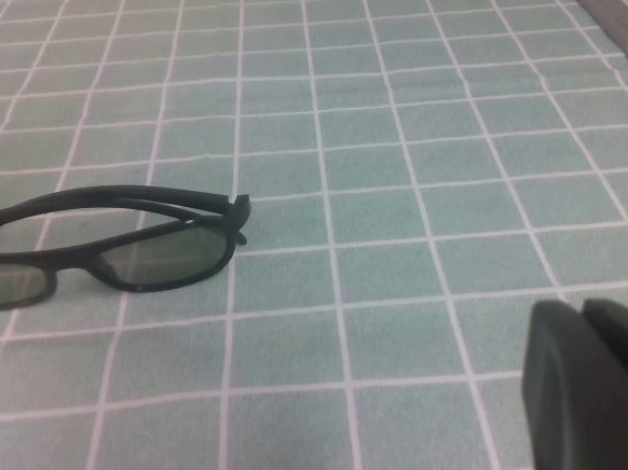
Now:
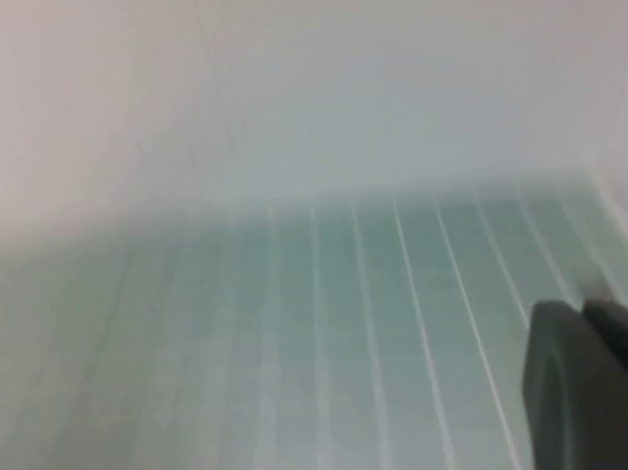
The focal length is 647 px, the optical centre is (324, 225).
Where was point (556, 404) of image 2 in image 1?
on the gripper
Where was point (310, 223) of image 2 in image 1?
out of view
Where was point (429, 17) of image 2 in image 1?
out of view
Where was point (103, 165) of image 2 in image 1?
out of view
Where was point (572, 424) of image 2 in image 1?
on the gripper
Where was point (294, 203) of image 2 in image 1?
out of view
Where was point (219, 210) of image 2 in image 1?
out of view
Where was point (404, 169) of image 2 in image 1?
out of view
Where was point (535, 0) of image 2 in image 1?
out of view
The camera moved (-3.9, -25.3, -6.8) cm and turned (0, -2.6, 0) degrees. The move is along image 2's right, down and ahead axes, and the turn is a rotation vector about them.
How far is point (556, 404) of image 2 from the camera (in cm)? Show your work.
In image 1: it moves with the camera, so can't triangulate
Depth by eye: about 10.1 cm
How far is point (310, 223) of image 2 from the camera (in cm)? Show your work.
In image 1: out of view, so can't triangulate
Depth by eye: about 65.4 cm
